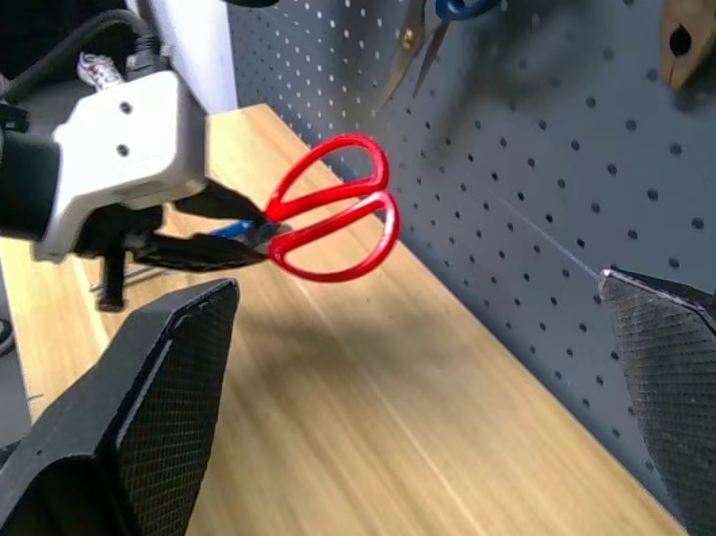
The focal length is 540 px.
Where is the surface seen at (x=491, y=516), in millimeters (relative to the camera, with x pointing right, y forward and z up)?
(76, 300, -140)

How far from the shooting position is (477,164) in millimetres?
354

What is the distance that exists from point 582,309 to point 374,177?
0.150 m

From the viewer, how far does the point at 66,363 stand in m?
0.359

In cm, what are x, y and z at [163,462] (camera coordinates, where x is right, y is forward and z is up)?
(-2.5, 7.0, -2.5)

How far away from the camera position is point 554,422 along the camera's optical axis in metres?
0.347

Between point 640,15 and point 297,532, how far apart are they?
0.993 ft

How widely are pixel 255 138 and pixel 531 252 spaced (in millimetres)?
350

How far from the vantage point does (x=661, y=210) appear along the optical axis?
0.822ft

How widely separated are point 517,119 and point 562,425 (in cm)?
19.8

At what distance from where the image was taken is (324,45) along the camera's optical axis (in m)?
0.483

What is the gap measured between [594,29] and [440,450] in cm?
24.7

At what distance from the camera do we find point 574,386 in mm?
350

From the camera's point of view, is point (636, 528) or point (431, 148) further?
point (431, 148)

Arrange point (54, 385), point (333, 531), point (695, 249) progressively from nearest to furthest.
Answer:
point (695, 249), point (333, 531), point (54, 385)

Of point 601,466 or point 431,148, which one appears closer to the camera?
point 601,466

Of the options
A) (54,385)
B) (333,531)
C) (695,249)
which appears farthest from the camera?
(54,385)

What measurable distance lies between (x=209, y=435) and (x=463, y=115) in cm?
30.8

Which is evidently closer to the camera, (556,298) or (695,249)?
(695,249)

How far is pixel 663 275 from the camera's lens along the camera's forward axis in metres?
0.261

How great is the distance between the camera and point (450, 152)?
0.376 m

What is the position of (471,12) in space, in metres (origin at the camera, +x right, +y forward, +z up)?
(0.055, 0.254, 0.124)

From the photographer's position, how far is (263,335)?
0.382 m
